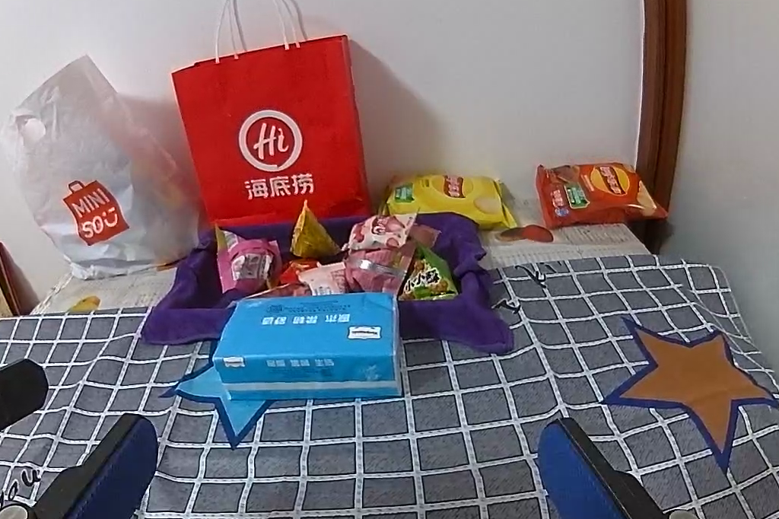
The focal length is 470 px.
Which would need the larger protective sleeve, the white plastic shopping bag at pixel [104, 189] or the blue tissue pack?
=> the white plastic shopping bag
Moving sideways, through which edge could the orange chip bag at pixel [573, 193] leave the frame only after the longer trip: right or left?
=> left
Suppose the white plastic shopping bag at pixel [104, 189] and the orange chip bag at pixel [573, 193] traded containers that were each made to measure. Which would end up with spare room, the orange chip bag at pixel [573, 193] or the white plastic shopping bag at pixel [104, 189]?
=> the orange chip bag
